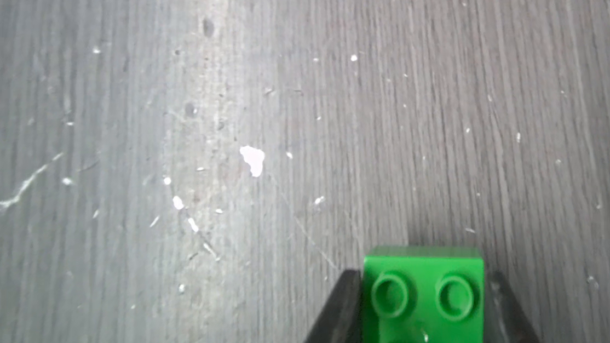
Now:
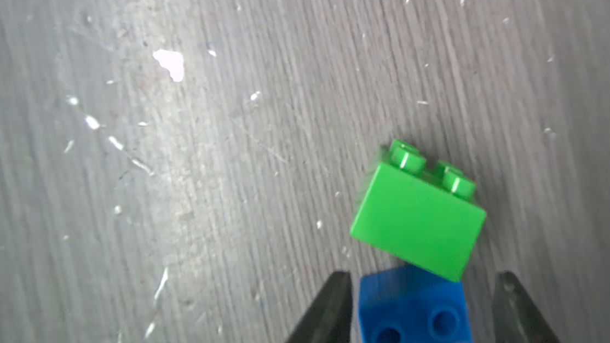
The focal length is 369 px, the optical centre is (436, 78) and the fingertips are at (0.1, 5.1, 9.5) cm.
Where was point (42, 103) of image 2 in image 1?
[142, 179]
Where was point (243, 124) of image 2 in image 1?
[304, 225]
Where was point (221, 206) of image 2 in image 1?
[271, 301]
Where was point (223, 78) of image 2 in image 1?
[294, 179]
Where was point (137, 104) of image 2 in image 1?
[218, 192]
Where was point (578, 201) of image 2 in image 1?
out of view
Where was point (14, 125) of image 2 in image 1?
[115, 195]
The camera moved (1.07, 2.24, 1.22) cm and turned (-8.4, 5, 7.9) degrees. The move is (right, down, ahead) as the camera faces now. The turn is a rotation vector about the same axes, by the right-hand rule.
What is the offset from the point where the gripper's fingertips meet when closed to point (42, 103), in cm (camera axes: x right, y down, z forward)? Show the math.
Same point in image 1: (142, 179)
Lens distortion: small
Without the rotation = (142, 179) rotated by (8.4, -5, -7.9) degrees = (112, 171)
Disparity in x = 112 - 42 = 70 px
Pixels from centre = 112 - 436 = -324 px
Depth = (focal length * move right - pixels from centre * move ahead) / disparity = (369 * 1.07 - (-324) * 1.22) / 70 = (394.83 - (-395.28)) / 70 = 790.11 / 70 = 11.3 cm
Right of the camera = (x - centre x) * depth / focal length = (42 - 436) * 11.3 / 369 = -12.1 cm
Down from the camera = (y - centre y) * depth / focal length = (103 - 78) * 11.3 / 369 = 0.8 cm
Offset = (right, down, depth) - fingertips = (-12.1, 0.8, 11.3) - (0.1, 5.1, 9.5) = (-12.2, -4.3, 1.8) cm
If I closed now, would that point be between the fingertips? no
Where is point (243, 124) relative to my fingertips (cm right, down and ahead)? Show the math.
Same point in image 1: (304, 225)
Lens distortion: small, but non-square pixels can throw off triangulation
Estimated depth: about 12.2 cm
Right of the camera = (x - centre x) * depth / focal length = (243 - 436) * 12.2 / 369 = -6.4 cm
Down from the camera = (y - centre y) * depth / focal length = (124 - 78) * 12.2 / 369 = 1.5 cm
Offset = (right, down, depth) - fingertips = (-6.4, 1.5, 12.2) - (0.1, 5.1, 9.5) = (-6.5, -3.6, 2.7) cm
If I closed now, would that point be between the fingertips? no
